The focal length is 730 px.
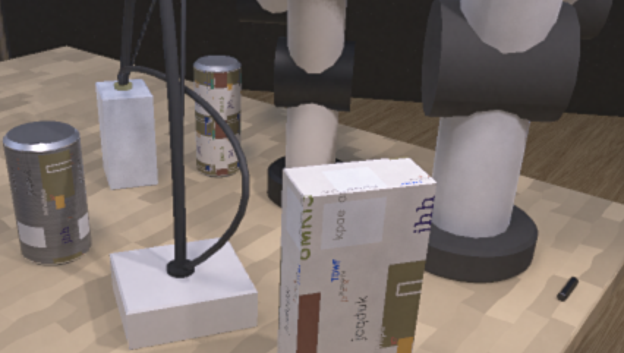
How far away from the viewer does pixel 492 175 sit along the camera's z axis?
66.5 centimetres

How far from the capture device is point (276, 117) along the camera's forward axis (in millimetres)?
1059

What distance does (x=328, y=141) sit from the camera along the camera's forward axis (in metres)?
0.783

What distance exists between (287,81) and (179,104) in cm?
20.1

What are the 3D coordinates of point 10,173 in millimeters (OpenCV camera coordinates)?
(-266, -3, 640)

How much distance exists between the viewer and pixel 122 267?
0.609 m

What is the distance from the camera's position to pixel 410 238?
0.459 meters

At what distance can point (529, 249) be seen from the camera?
69.0 centimetres

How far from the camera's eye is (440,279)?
2.255 feet

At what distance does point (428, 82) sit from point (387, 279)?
0.839 ft

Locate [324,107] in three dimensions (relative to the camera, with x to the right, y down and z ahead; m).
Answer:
(0.013, -0.070, 0.762)

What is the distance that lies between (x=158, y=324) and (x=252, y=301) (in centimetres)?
7.7

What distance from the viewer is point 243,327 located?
0.598m
